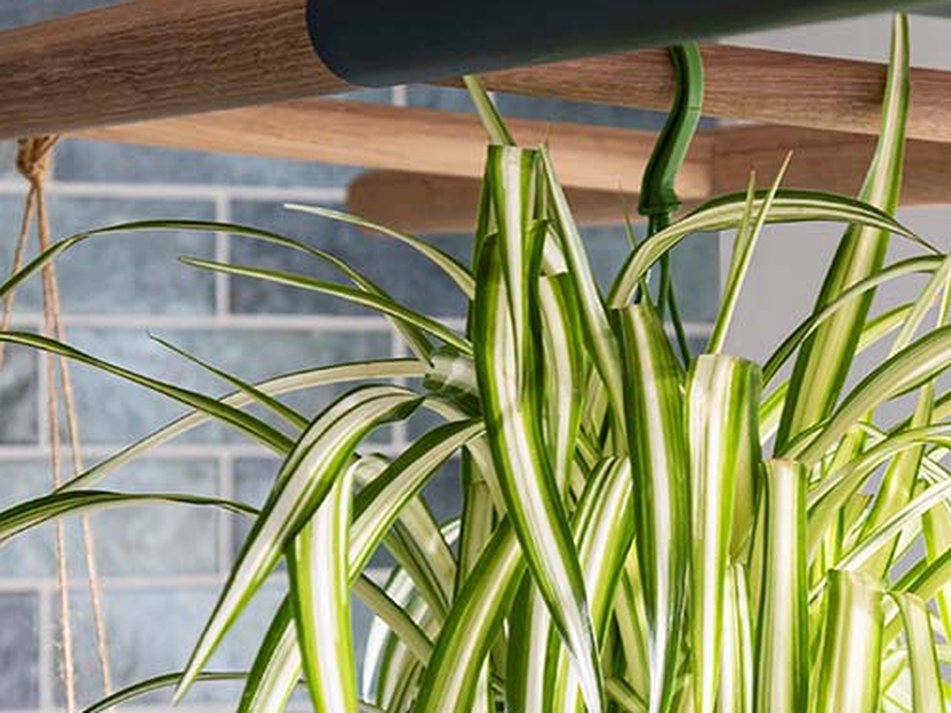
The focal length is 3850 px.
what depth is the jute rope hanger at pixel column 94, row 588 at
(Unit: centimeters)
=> Looks like 222.1 centimeters.
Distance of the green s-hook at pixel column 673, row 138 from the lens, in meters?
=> Roughly 1.621 meters.
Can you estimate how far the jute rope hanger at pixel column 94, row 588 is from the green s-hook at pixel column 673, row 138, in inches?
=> Estimated: 27.8 inches.
